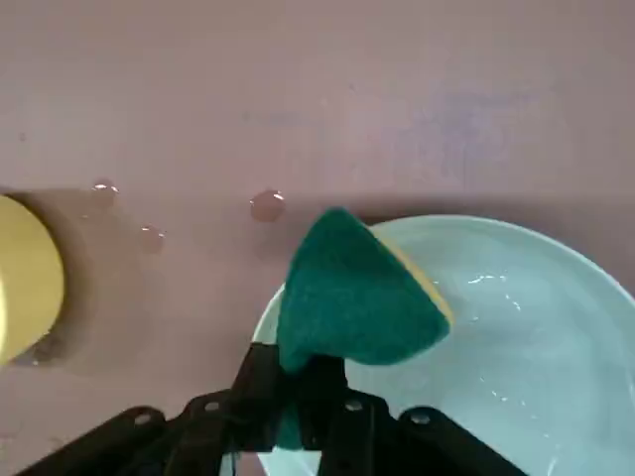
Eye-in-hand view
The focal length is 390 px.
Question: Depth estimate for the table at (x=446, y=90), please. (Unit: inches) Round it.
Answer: 7 inches.

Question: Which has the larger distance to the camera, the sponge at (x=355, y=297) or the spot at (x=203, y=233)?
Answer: The spot at (x=203, y=233).

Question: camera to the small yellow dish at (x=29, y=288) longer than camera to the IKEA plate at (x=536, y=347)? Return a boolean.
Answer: True

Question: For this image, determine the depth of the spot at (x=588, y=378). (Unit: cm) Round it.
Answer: 16 centimetres.

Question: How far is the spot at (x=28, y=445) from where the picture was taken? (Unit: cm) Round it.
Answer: 26 centimetres.

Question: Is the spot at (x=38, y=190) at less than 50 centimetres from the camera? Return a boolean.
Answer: True

